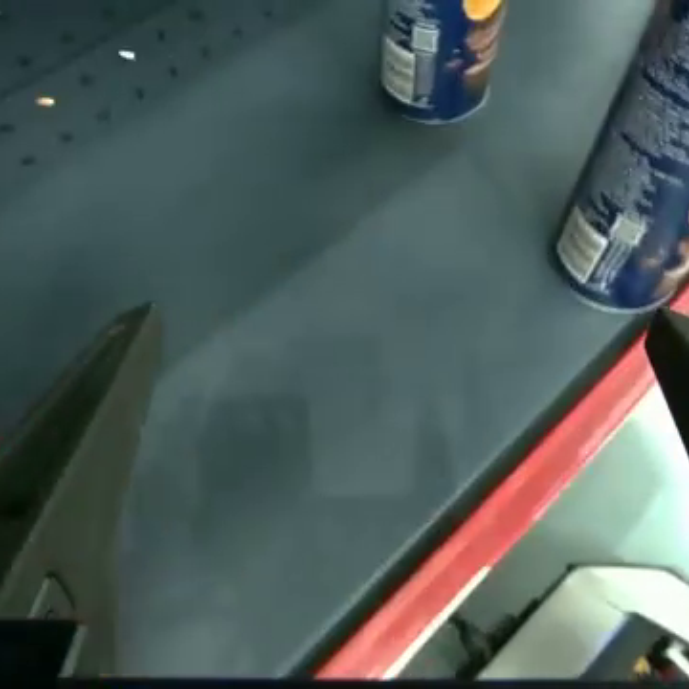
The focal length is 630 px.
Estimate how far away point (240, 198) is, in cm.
34.4
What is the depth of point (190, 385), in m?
0.297
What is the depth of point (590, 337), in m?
0.308
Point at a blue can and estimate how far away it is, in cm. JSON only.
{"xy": [443, 31], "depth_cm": 31.2}
